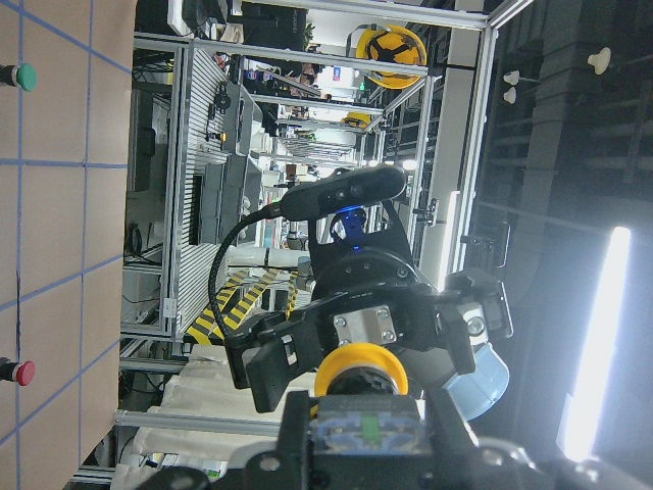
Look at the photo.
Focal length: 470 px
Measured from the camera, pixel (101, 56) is 105.2cm away.
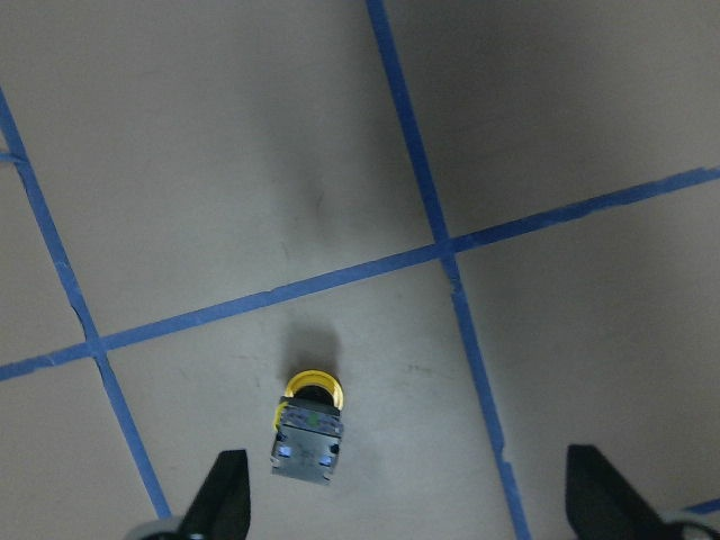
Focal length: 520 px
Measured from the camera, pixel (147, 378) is 35.4cm away.
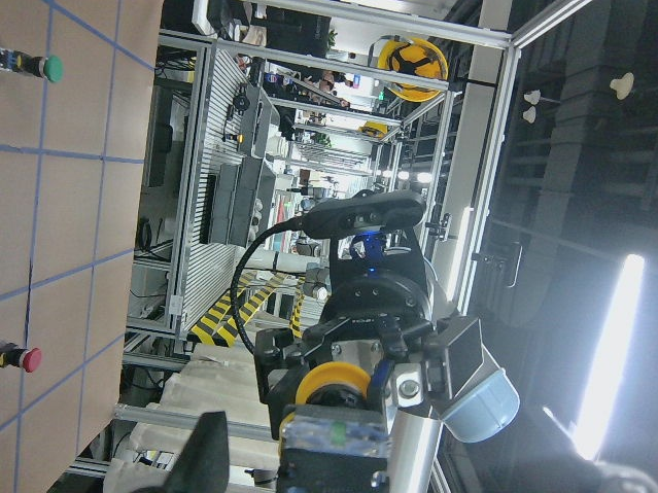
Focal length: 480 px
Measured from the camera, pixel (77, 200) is 96.9cm away.
